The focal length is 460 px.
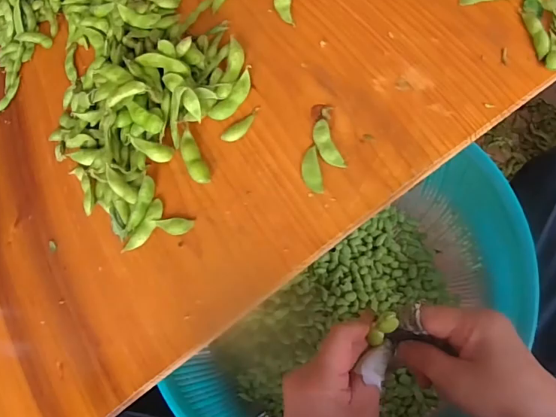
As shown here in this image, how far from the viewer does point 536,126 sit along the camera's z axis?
41.75 inches

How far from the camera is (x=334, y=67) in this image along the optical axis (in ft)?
1.121

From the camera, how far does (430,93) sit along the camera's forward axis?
31.4cm

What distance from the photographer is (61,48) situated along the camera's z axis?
45.8cm

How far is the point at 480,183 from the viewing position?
0.439 meters

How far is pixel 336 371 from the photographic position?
29.4cm

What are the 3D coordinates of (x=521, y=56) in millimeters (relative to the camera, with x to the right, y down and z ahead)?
(177, -118, 301)

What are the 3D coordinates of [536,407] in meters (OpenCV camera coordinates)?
(0.151, 0.125, 0.232)

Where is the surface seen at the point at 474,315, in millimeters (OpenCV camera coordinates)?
(127, 72, 279)

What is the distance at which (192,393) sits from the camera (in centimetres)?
48.4

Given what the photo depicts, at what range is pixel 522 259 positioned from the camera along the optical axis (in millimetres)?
381

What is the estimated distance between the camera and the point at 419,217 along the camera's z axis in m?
0.571
